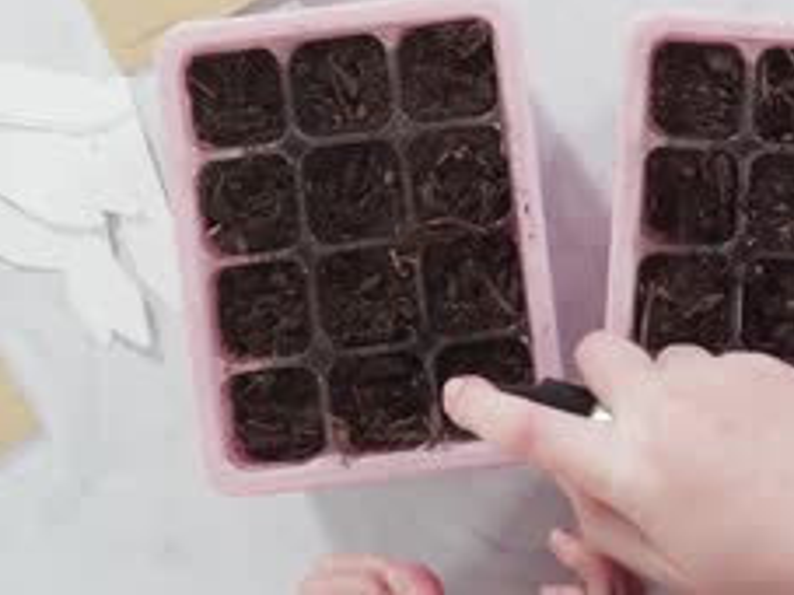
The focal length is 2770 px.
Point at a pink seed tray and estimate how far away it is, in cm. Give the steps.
Position in the image: (355, 236)
Opposite edges: (341, 484), (365, 5)
Size in pixels = √((365 − 341)² + (484 − 5)²) = 480 px
Physical size ≈ 16.9 cm
Distance = focal length × physical size / size in pixels = 2770 × 16.9 / 480 = 97.5 cm
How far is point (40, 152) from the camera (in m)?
1.05
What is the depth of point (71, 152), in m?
1.05
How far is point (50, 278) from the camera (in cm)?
105.2
